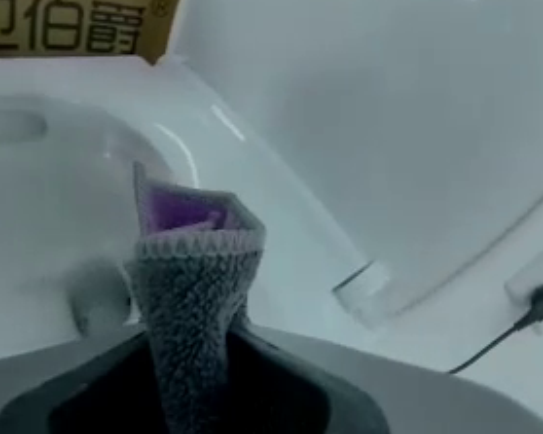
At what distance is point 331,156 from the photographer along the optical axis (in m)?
0.191

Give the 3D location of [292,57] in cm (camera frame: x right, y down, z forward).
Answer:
(2.0, -11.6, 19.9)

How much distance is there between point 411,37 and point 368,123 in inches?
2.16

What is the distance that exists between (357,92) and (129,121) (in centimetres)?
17.8

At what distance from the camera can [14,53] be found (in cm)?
24.3

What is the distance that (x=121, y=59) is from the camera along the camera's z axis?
0.857 ft

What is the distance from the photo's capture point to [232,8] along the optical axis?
22.3 cm

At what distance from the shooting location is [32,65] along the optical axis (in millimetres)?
198

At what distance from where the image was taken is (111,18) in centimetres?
30.1

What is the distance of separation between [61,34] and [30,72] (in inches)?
5.39

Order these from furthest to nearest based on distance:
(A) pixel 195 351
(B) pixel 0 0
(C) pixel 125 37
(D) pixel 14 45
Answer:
(C) pixel 125 37, (D) pixel 14 45, (B) pixel 0 0, (A) pixel 195 351

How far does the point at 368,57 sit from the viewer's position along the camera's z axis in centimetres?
16.4

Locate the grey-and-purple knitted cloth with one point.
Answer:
[191, 275]

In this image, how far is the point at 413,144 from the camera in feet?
0.522

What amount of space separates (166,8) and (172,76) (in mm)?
177

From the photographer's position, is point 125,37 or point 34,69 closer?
point 34,69

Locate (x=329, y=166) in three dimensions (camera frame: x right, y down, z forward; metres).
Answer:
(0.039, -0.033, 0.194)

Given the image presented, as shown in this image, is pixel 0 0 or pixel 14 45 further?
pixel 14 45
